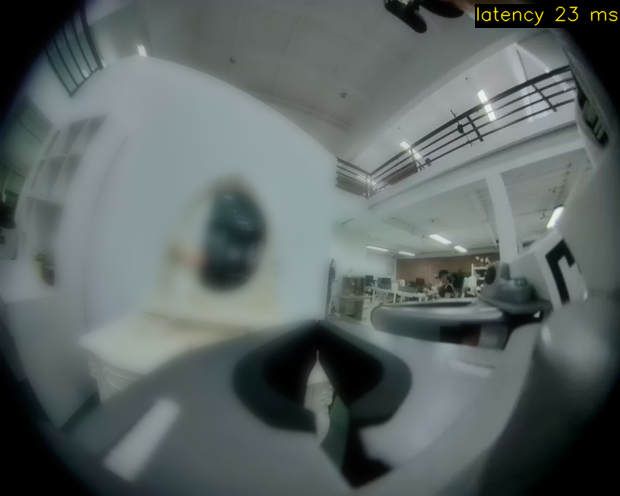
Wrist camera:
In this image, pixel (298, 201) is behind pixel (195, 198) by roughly 0.8ft.
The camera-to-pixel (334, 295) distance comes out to 11.6ft.
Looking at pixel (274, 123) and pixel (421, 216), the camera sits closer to pixel (274, 123).
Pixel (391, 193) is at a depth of 8.6ft.
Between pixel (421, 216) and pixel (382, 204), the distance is 3.5ft.
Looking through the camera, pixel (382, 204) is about 9.5ft away.
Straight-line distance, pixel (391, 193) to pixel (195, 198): 10.2ft.
